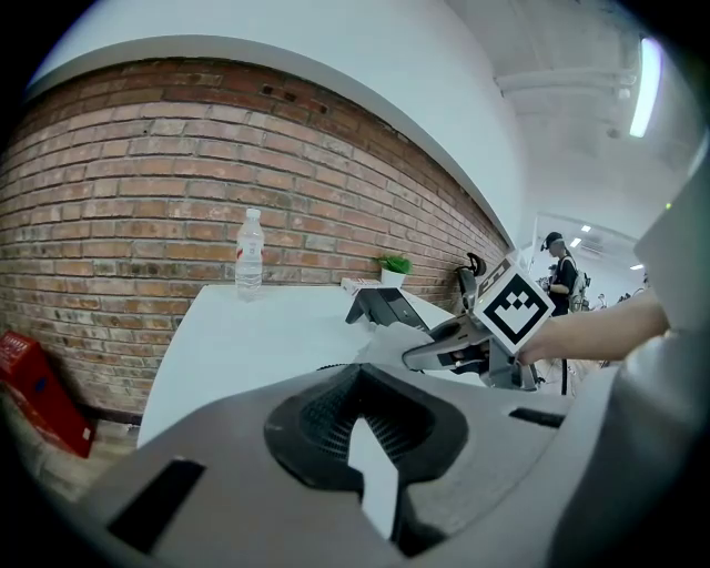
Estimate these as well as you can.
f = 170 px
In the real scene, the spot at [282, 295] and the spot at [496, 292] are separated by 497 mm, point to point.
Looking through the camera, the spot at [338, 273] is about 657 mm away.
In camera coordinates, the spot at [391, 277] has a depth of 695 mm.
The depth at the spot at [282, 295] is 478 mm.
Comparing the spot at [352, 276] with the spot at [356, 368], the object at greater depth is the spot at [352, 276].
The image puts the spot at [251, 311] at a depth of 353 mm.
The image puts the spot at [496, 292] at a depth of 135 mm.
